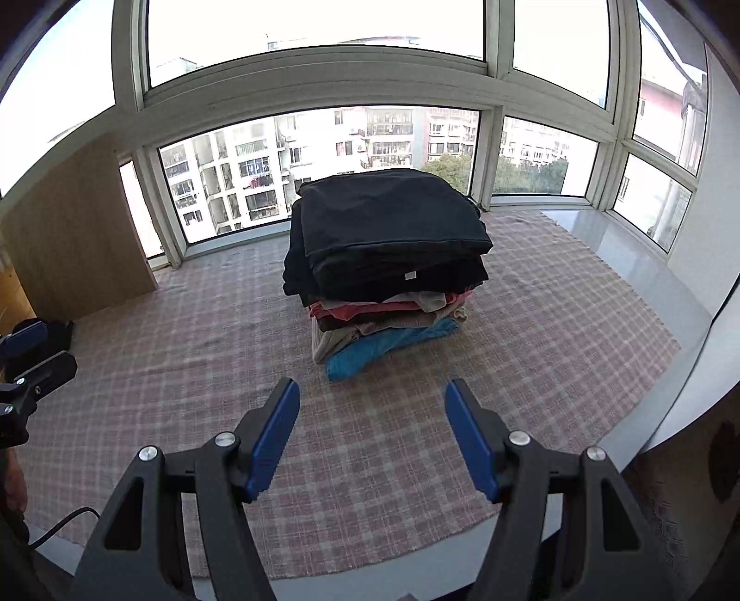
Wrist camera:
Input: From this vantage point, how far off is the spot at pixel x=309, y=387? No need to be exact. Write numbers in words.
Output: Three hundred ninety-three millimetres
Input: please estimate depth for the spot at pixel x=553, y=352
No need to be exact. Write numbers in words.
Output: Four hundred seventeen millimetres
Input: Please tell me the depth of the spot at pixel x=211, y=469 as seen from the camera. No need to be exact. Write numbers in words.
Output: Sixty millimetres
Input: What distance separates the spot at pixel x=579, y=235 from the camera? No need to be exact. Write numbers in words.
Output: Seven hundred thirty-nine millimetres
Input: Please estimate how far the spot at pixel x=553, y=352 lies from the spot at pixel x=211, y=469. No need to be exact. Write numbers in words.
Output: Five hundred ten millimetres
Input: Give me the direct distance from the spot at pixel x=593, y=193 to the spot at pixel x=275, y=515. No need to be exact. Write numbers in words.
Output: One thousand five hundred six millimetres
